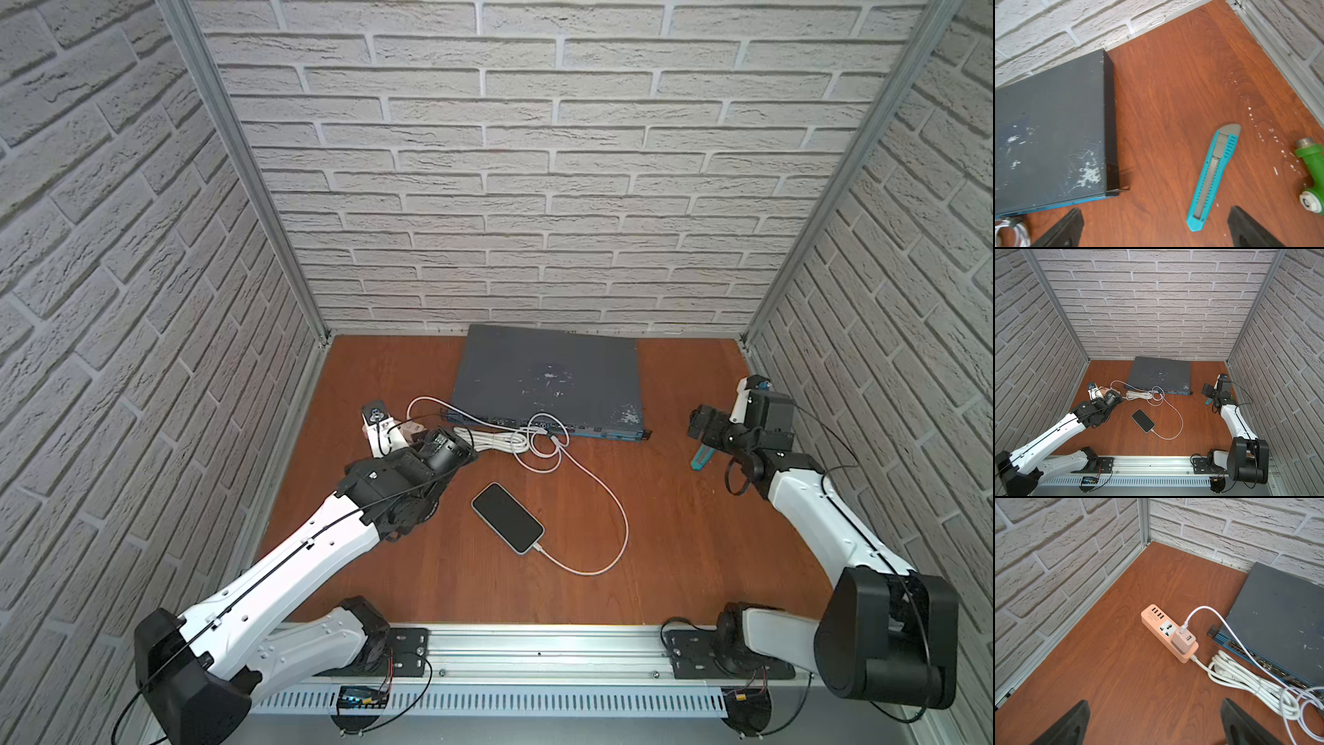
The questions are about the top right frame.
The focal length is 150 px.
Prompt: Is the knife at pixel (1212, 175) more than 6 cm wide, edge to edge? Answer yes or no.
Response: no

